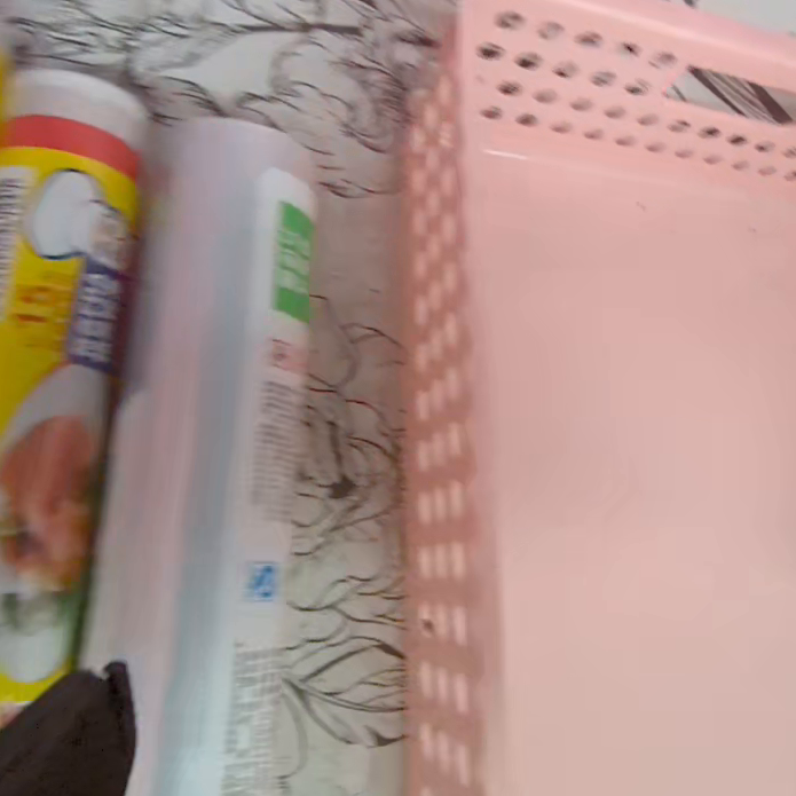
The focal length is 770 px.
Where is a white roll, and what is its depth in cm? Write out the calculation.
Position in the image: (204, 466)
Endpoints: (98, 547), (287, 563)
Size in pixels = √((287 - 98)² + (563 - 547)²) = 190 px
Real size ≈ 4.5 cm
Distance = focal length · real size / size in pixels = 770 · 4.5 / 190 = 18.2 cm
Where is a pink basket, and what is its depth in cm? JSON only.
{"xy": [762, 472], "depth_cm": 31.3}
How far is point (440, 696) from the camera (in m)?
0.204
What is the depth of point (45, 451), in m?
0.187
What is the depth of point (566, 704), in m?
0.252
